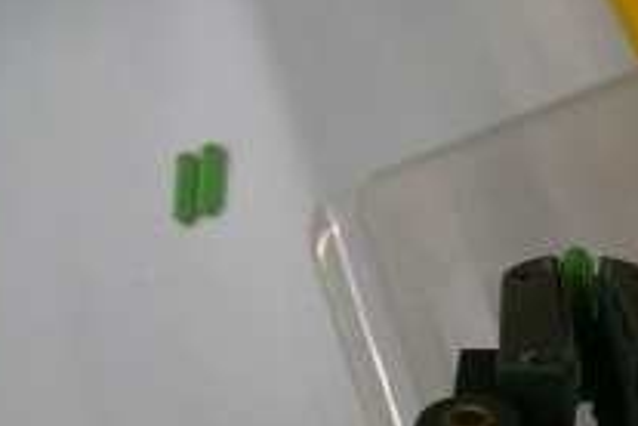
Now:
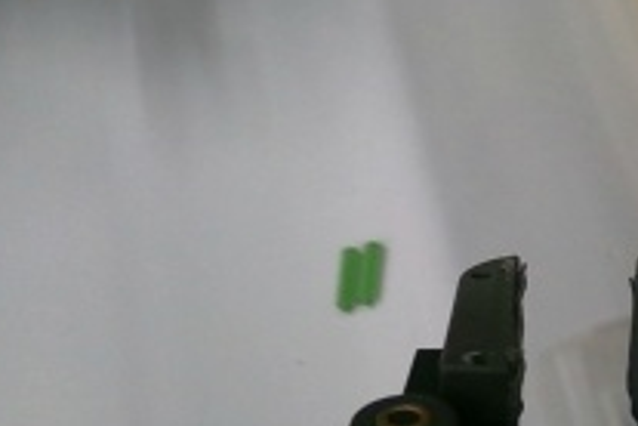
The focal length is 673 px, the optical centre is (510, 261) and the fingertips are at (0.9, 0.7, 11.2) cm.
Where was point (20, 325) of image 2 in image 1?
out of view
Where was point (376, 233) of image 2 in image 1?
[213, 135]
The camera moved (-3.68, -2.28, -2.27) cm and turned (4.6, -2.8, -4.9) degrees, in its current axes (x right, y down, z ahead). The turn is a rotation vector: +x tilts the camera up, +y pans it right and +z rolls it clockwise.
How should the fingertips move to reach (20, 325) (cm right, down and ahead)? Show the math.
In image 1: out of view, so can't triangulate
Estimated depth ~ 27.0 cm
Right of the camera ~ -19.9 cm
Down from the camera ~ 2.6 cm
From the fingertips = (right, down, depth) - fingertips = (-19.9, 2.6, 27.0) - (0.9, 0.7, 11.2) = (-20.8, 1.9, 15.8) cm
Would closing now pinch that exact spot? no
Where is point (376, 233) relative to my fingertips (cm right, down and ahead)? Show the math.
In image 1: (213, 135)
Lens distortion: small
Without the rotation = (213, 135) rotated by (-4.6, 2.8, 4.9) degrees = (264, 169)
Disparity in x = 264 - 376 = -112 px
Pixels from centre = 264 - 510 = -246 px
Depth = (focal length * move right - pixels from centre * move ahead) / disparity = (673 * (-3.68) - (-246) * (-2.27)) / (-112) = (-2476.64 - 558.42) / (-112) = -3035.06 / (-112) = 27.1 cm
Right of the camera = (x - centre x) * depth / focal length = (376 - 510) * 27.1 / 673 = -5.4 cm
Down from the camera = (y - centre y) * depth / focal length = (233 - 261) * 27.1 / 673 = -1.1 cm
From the fingertips = (right, down, depth) - fingertips = (-5.4, -1.1, 27.1) - (0.9, 0.7, 11.2) = (-6.3, -1.8, 15.9) cm
Would closing now pinch that exact spot? no
